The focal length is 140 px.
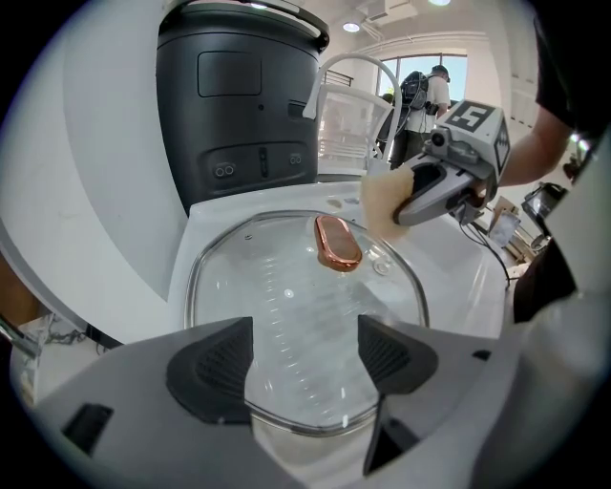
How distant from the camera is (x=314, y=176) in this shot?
567 mm

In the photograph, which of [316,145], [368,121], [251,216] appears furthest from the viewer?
[368,121]

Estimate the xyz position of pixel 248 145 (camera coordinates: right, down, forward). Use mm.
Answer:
(-162, -274, 338)

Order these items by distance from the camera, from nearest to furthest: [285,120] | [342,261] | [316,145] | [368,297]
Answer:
[342,261] → [368,297] → [285,120] → [316,145]

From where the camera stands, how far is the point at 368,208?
154 millimetres

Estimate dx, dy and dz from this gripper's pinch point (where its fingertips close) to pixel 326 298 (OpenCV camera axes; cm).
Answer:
(2.0, 2.6, 8.9)

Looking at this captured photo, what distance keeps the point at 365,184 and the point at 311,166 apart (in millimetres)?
458

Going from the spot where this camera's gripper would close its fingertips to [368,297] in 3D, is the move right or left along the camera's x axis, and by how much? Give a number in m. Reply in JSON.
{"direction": "right", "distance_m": 0.086}

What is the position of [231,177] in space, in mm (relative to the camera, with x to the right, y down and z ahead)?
(-213, -189, 358)

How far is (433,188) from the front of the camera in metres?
0.122

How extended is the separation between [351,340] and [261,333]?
0.349 feet

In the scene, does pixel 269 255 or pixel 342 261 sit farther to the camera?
pixel 269 255

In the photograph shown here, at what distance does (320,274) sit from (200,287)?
0.575 feet

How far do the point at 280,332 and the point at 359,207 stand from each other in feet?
1.096

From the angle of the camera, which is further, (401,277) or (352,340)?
(401,277)

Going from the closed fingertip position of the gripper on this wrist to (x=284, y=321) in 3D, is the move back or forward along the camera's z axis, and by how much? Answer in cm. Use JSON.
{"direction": "forward", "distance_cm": 5.4}

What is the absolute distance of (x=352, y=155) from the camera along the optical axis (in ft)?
2.621

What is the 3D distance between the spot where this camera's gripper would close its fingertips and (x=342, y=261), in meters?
0.045

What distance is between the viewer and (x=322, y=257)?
0.404ft

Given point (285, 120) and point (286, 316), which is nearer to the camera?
point (286, 316)

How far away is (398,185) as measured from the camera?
0.127m

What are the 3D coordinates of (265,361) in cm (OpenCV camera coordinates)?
(-4.3, 12.4, 12.2)

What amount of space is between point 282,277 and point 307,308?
66mm

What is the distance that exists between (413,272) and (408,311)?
6.6cm

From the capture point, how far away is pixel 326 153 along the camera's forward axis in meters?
0.765

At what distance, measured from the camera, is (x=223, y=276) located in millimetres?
180

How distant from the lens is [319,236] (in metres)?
0.134
